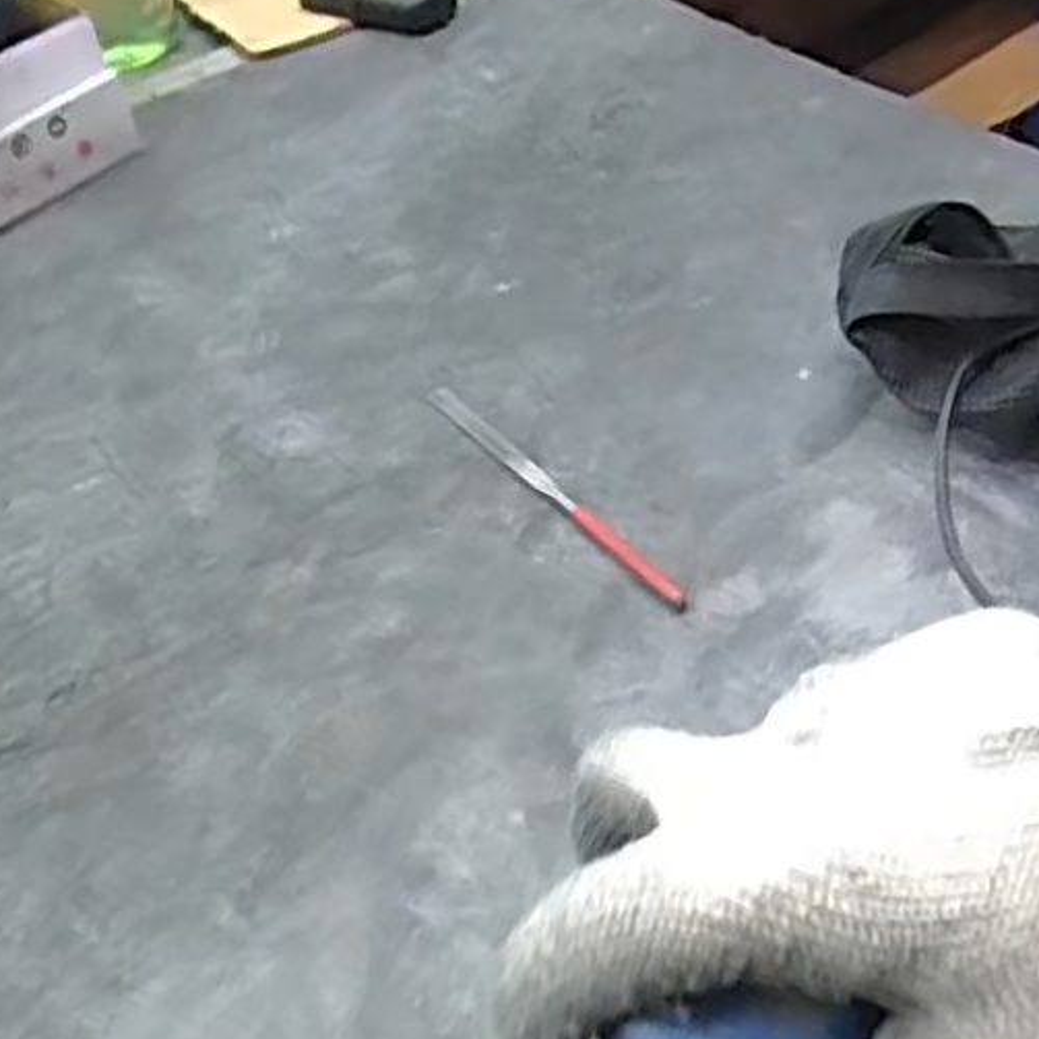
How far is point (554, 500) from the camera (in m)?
0.548
